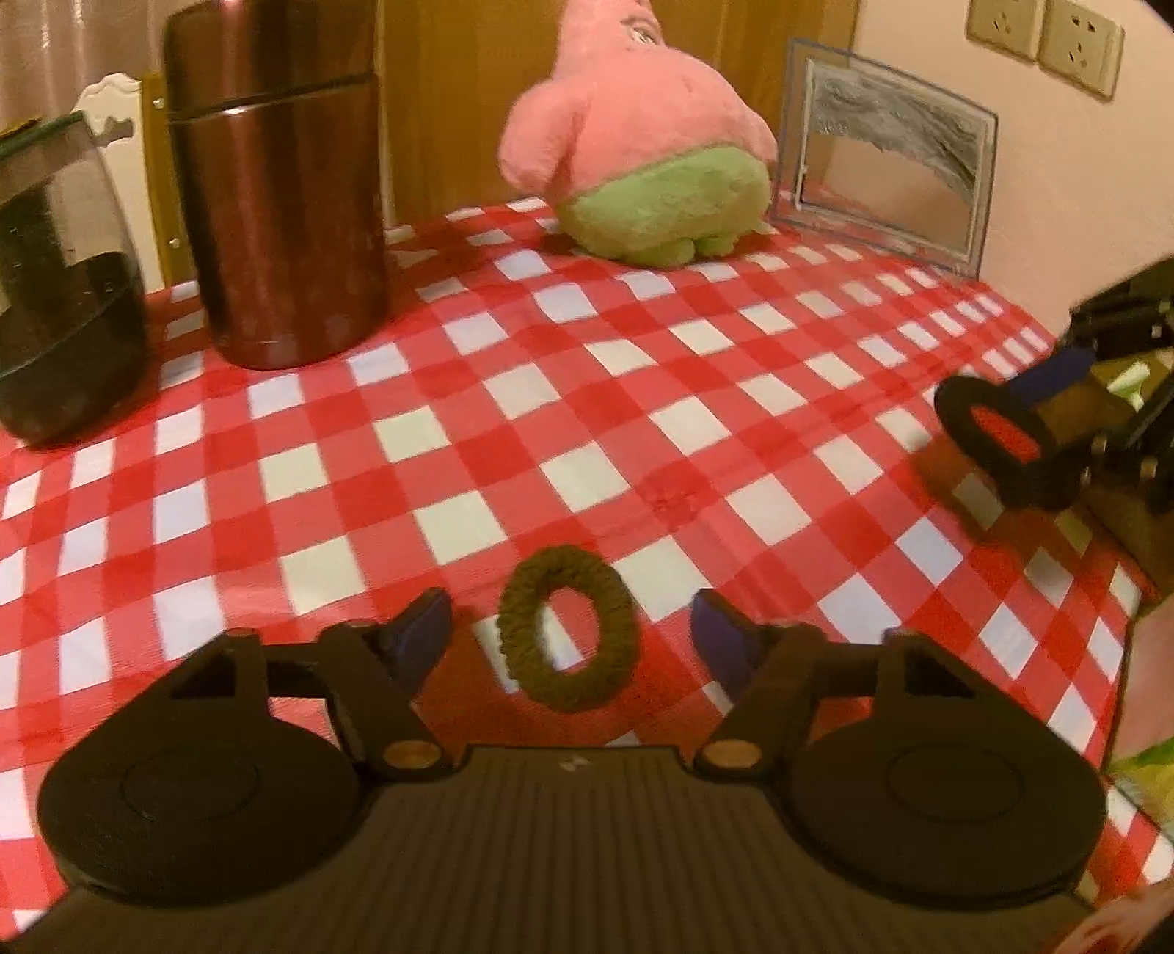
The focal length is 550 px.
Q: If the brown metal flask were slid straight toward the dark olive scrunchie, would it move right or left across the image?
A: right
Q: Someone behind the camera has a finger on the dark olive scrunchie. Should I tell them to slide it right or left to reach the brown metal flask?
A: left
